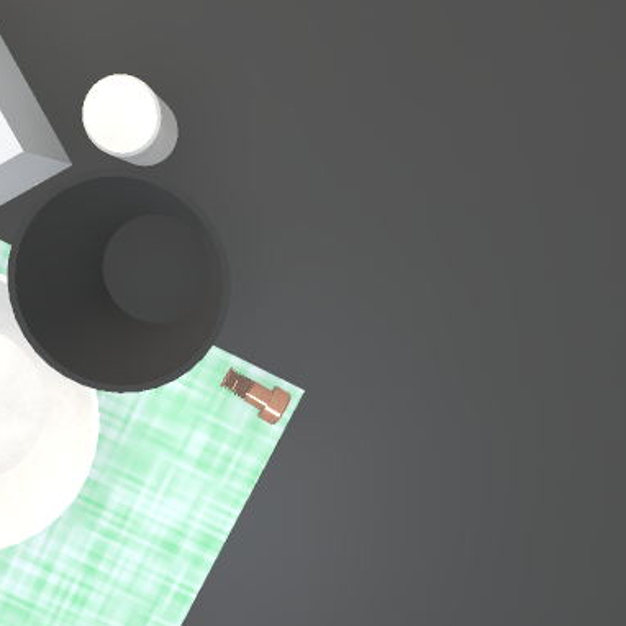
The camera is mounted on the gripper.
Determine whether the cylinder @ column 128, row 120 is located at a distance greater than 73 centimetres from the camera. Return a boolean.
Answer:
False
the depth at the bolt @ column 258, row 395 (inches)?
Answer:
About 13.9 inches
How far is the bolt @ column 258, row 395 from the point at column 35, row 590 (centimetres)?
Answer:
About 17.2 centimetres
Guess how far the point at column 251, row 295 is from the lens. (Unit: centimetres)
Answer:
About 36.2 centimetres
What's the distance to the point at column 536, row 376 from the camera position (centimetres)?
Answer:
About 37.4 centimetres
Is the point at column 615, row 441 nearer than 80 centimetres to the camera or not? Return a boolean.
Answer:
True
